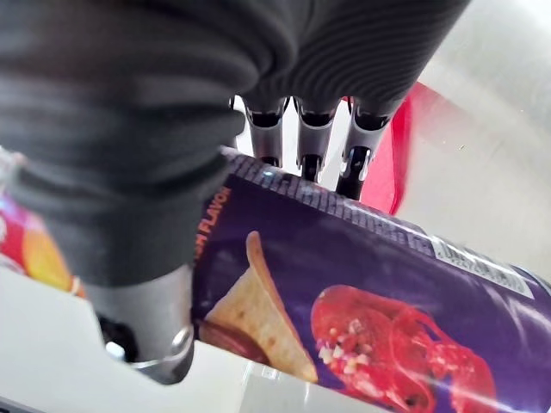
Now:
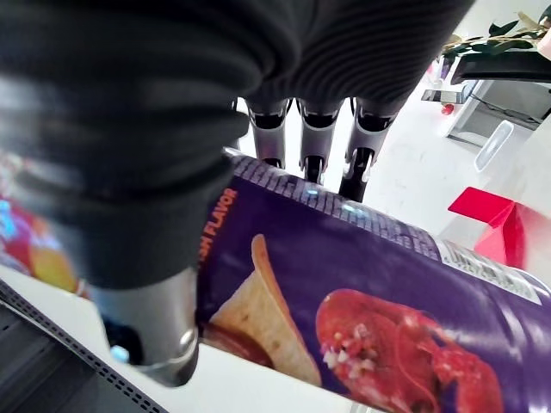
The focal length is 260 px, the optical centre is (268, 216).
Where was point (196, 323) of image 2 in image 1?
on the gripper
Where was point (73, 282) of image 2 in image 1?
on the gripper
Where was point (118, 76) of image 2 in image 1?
on the gripper
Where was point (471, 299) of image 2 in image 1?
moved
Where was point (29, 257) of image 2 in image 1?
moved
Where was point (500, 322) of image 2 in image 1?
moved
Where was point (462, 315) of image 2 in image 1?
moved
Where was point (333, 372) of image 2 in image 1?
moved
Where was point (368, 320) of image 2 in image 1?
moved
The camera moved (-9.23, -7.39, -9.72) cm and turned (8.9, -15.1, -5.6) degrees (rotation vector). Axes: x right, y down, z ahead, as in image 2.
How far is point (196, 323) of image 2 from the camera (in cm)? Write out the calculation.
Match in image 1: it moves with the camera, so can't triangulate
Depth by eye: about 8.1 cm
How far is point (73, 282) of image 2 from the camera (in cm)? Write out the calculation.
Match in image 1: it moves with the camera, so can't triangulate
Depth by eye: about 7.9 cm
